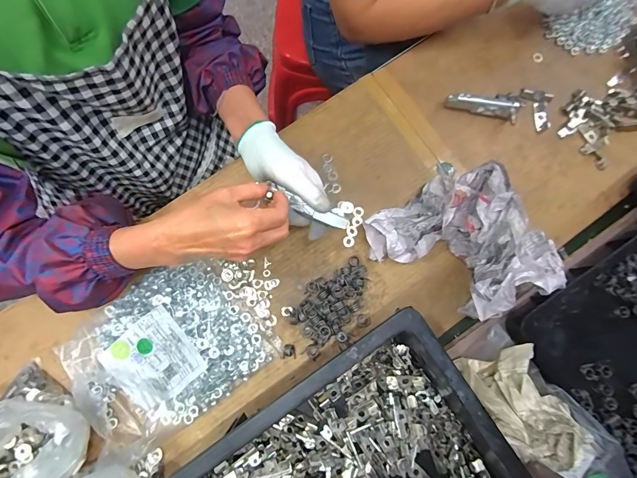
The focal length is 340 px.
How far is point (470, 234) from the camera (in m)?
0.344
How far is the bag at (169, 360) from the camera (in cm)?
42.0
